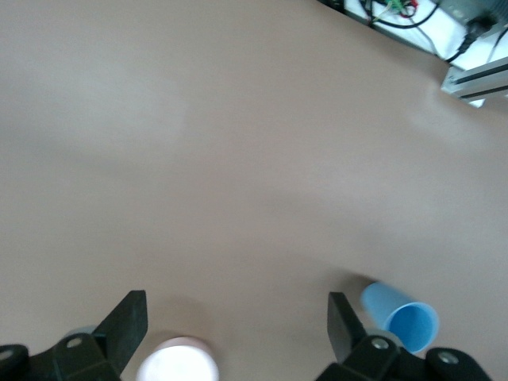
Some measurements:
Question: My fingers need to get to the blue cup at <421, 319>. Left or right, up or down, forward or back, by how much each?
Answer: right by 26.3 cm, then down by 15.7 cm, then forward by 29.3 cm

